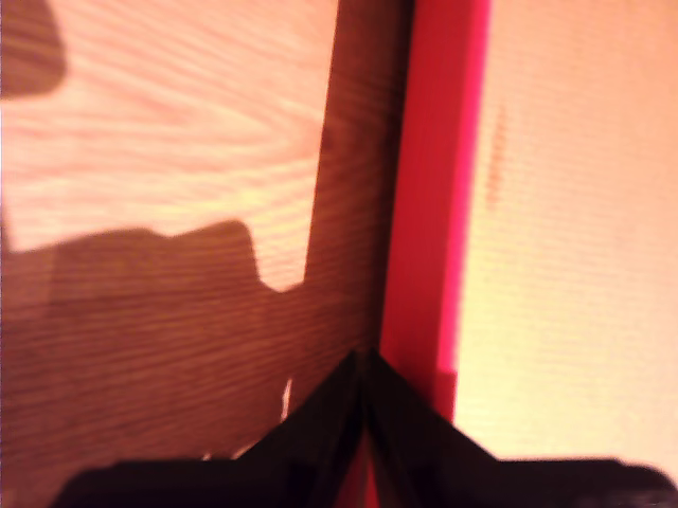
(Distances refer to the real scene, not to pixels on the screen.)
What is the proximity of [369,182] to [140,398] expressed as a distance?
4.19 inches

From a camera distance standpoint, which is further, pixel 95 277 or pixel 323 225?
pixel 323 225

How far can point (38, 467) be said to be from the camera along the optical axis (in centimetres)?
11.5

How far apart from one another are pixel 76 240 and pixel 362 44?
12.0 centimetres

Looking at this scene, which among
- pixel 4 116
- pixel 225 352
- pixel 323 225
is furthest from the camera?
pixel 323 225

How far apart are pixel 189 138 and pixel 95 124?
24 millimetres

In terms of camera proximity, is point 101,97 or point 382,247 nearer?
point 101,97

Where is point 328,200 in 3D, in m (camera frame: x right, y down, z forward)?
(-0.008, -0.023, 0.170)

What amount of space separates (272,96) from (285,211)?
0.120 feet

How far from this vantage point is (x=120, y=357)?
0.414ft

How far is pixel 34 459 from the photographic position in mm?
114

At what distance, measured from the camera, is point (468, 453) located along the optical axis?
7.9 centimetres

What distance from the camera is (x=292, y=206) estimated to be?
160 mm

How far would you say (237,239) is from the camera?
147 mm

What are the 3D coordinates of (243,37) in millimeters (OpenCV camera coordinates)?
(-33, -69, 146)

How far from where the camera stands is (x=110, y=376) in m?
0.125

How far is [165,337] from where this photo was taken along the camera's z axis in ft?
0.438

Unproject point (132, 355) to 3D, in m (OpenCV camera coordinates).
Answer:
(-0.058, 0.024, 0.128)

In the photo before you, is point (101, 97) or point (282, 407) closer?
point (101, 97)

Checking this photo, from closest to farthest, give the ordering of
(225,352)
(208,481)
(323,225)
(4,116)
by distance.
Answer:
(208,481)
(4,116)
(225,352)
(323,225)

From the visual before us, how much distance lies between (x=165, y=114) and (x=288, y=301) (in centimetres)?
6.7

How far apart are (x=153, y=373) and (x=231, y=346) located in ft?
0.077

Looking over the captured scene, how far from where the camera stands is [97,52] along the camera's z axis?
0.121m
